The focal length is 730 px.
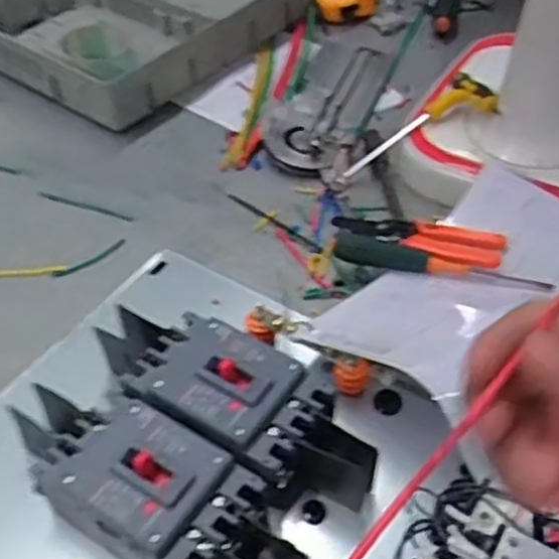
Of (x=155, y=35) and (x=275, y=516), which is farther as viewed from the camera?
(x=155, y=35)

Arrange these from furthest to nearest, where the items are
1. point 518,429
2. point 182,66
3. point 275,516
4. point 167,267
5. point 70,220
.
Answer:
point 182,66 → point 70,220 → point 167,267 → point 275,516 → point 518,429

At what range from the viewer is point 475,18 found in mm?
970

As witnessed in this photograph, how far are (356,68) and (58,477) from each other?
0.600 meters

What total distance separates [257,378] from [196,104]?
1.520 ft

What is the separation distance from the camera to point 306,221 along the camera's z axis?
705mm

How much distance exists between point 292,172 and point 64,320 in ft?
0.895

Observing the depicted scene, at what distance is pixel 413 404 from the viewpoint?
55.0cm

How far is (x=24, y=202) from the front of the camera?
0.742 metres

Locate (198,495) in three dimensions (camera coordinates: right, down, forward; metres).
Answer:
(-0.048, 0.129, 0.439)

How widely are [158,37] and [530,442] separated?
0.764m

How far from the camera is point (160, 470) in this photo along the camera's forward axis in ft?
1.470

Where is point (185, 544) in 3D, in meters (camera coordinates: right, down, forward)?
(-0.055, 0.155, 0.430)

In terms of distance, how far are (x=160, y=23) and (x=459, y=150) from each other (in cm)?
42.1

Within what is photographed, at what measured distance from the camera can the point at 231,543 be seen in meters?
0.458

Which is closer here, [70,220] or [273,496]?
[273,496]

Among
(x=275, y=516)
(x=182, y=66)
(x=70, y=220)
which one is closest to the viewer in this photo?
(x=275, y=516)

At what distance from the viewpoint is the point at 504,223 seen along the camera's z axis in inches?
26.12

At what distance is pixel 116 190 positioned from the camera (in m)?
0.742

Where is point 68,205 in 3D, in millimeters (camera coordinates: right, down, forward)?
(-209, -73, 737)

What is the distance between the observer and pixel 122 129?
2.694 ft

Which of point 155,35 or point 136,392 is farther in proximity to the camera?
point 155,35

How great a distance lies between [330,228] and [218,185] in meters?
0.134
